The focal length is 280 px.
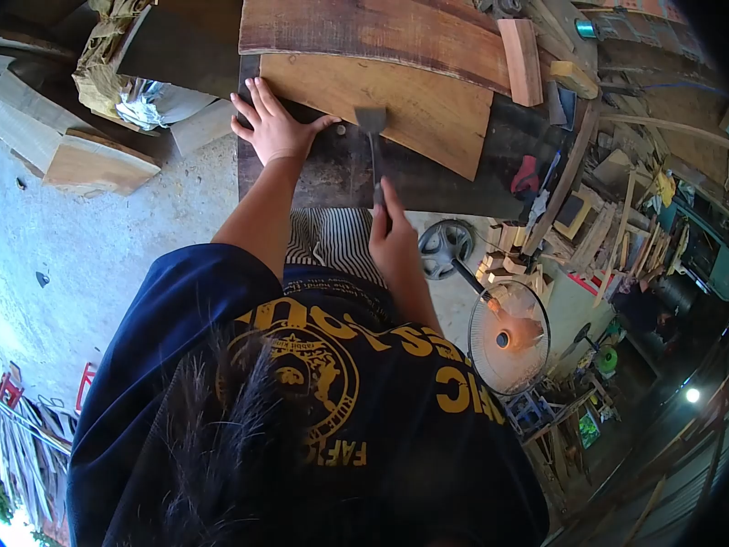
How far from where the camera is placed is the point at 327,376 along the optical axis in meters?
0.153

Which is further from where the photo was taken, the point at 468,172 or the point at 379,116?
the point at 468,172

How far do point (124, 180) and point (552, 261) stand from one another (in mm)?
2941

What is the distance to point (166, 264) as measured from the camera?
0.207 m

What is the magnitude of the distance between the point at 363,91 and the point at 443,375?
412mm

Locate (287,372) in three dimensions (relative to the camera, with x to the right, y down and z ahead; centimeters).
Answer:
(-4.2, 5.5, 14.4)

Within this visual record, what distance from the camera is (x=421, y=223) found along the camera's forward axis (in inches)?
57.77

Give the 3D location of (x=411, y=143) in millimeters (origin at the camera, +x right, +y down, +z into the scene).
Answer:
(84, -224, 444)

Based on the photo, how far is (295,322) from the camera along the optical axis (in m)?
0.177

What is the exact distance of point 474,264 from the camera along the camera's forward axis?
176.5cm

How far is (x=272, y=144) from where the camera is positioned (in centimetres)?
36.8

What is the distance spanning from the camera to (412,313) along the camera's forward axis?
1.200 feet

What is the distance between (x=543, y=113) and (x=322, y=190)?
554 mm

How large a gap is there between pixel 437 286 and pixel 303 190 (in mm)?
1476

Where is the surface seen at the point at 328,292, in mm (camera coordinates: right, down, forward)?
(-45, 24, 347)

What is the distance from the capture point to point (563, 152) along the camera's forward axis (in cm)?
54.6

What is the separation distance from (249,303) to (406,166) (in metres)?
0.406

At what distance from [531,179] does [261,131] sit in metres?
0.559

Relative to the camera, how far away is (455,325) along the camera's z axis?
2.092 m
